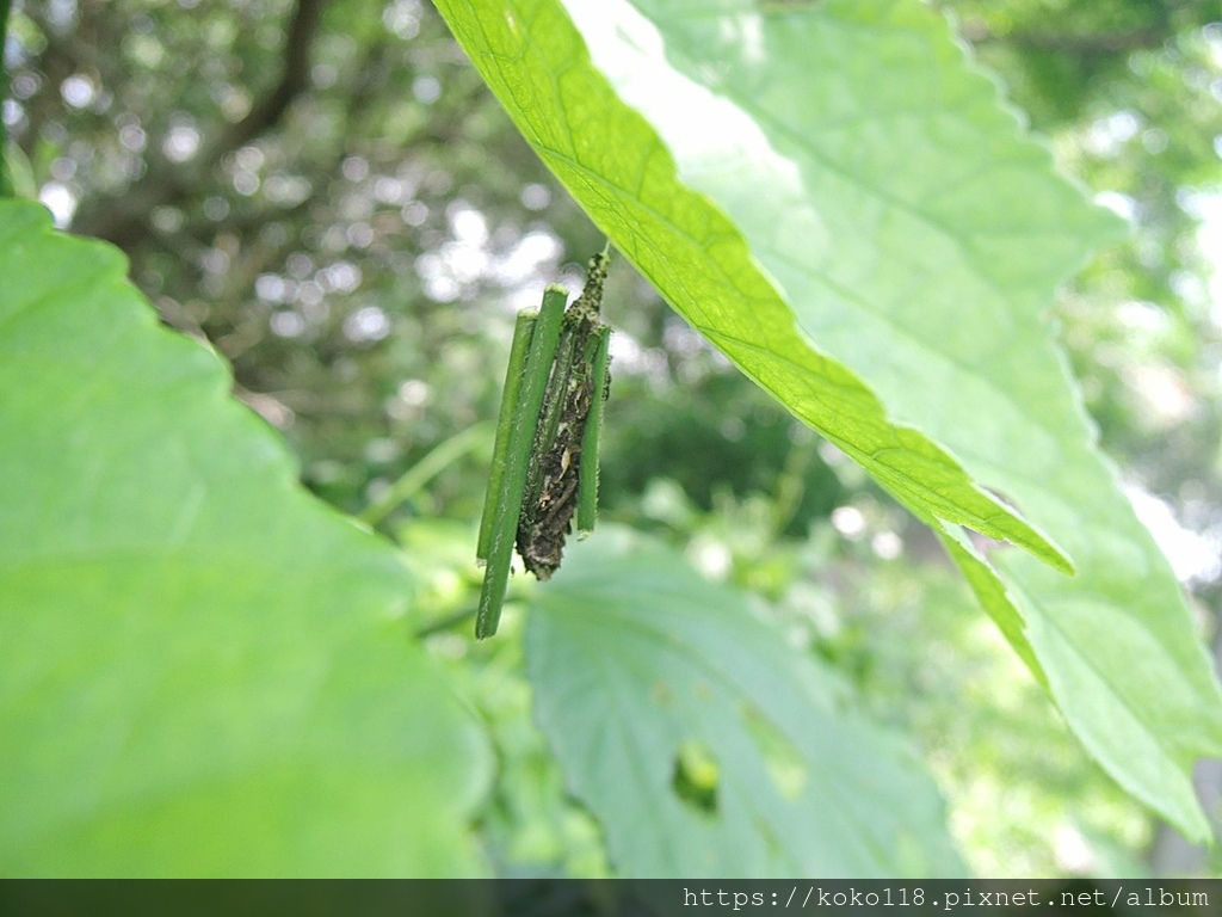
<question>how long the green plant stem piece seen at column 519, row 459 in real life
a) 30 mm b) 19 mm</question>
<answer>a</answer>
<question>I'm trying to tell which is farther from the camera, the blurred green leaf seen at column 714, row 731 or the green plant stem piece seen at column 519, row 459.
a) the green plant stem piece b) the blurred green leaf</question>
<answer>b</answer>
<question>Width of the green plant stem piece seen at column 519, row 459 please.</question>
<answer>2 mm</answer>
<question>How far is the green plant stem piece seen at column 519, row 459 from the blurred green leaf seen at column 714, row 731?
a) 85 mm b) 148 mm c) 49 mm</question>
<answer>a</answer>
